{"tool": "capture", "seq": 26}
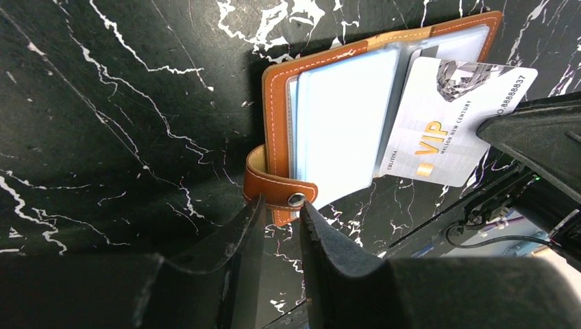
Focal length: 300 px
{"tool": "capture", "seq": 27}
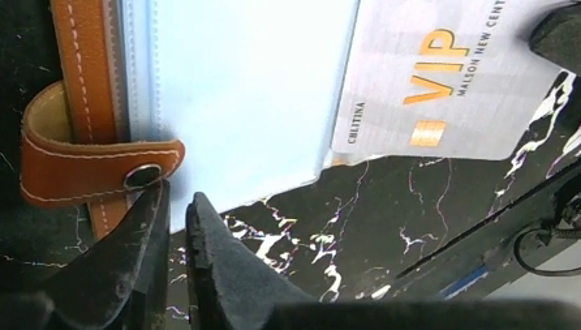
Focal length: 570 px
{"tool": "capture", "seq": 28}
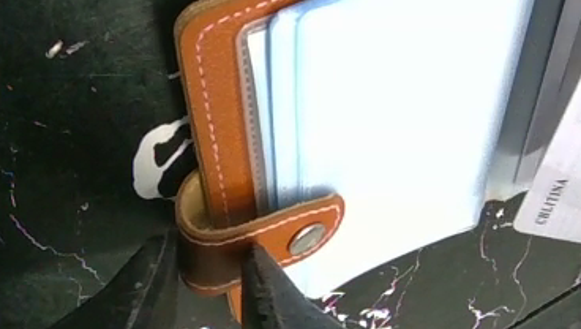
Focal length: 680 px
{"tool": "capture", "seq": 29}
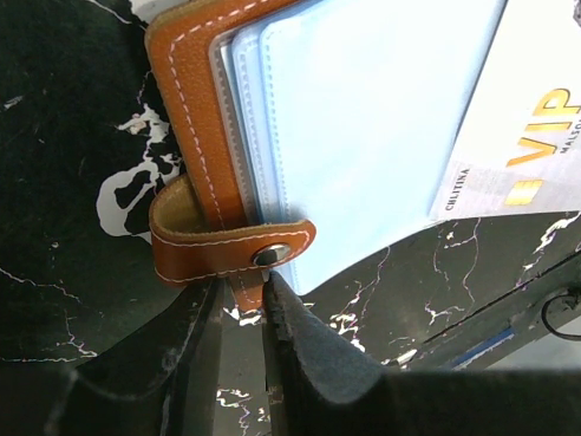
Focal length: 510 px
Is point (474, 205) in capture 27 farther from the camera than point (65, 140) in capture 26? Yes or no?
Yes
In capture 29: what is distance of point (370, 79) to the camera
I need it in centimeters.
10.4cm
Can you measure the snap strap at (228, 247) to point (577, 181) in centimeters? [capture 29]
11.2cm
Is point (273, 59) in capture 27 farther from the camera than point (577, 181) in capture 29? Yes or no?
No
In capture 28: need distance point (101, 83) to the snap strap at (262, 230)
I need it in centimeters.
4.8cm
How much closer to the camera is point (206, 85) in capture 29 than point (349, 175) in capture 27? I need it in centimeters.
12.8cm
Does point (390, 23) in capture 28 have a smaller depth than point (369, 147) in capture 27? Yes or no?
Yes
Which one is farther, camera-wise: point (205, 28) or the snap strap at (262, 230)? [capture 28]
The snap strap at (262, 230)
